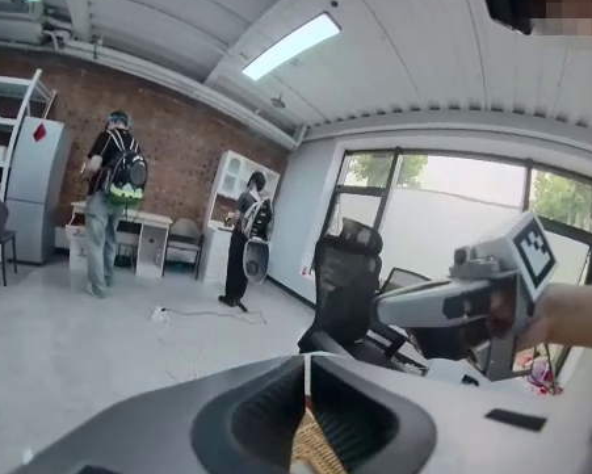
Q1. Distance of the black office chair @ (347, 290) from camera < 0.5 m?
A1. no

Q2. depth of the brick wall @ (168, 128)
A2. 2.38 m

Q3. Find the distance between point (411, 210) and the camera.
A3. 2.27 m

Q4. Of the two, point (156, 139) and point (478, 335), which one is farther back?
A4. point (156, 139)

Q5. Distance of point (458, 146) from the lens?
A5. 1.84 m

